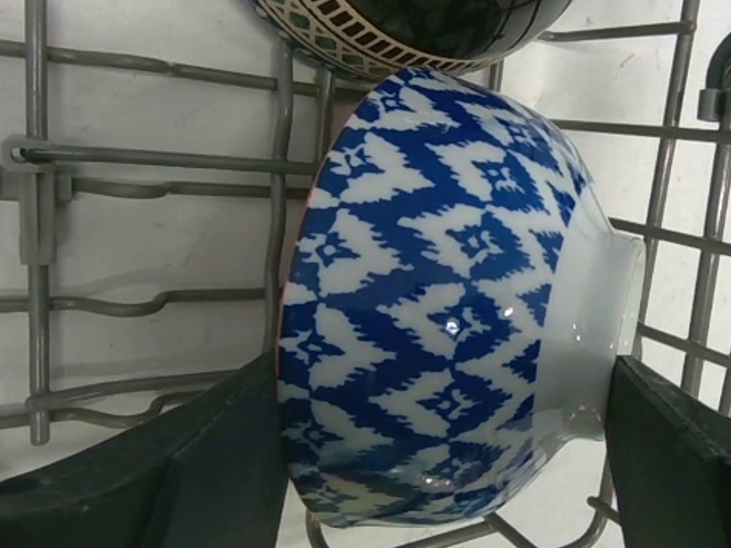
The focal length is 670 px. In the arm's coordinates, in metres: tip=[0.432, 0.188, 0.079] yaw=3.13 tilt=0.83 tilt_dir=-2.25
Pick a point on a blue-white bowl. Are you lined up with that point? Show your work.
Blue-white bowl: pixel (460, 300)
Going straight down, the gripper lands at: (448, 358)
Error right in the image ≈ -0.017 m
Error up in the image ≈ 0.023 m
Image right, in the arm's axes = (cos(yaw), sin(yaw)) = (cos(3.13), sin(3.13)) = (-1.000, 0.012)
Image up, in the arm's axes = (-sin(yaw), cos(yaw)) = (-0.012, -1.000)
Move = error right · image right + error up · image up = -0.017 · (-1.000, 0.012) + 0.023 · (-0.012, -1.000) = (0.017, -0.023) m
Target = tip + move = (0.432, 0.188) + (0.017, -0.023) = (0.449, 0.165) m
Length of the move = √(0.017² + (-0.023)²) = 0.029 m
Lined up (within 0.02 m)? 0.029 ≥ 0.02, so no
